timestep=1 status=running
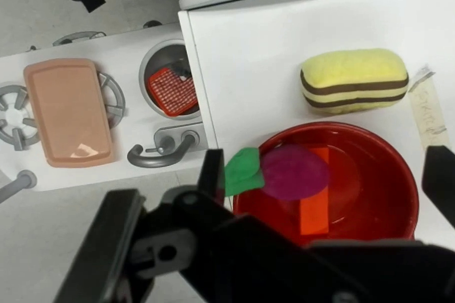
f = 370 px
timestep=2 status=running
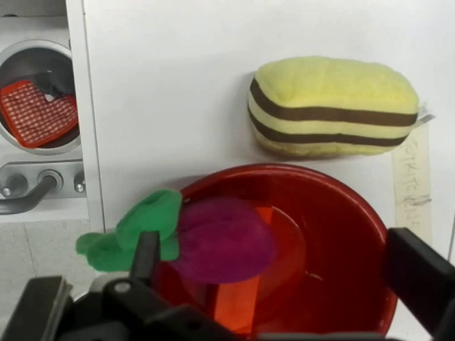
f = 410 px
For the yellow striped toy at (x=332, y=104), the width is 5.1 cm.
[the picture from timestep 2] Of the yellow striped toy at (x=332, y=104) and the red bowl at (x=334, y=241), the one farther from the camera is the red bowl.
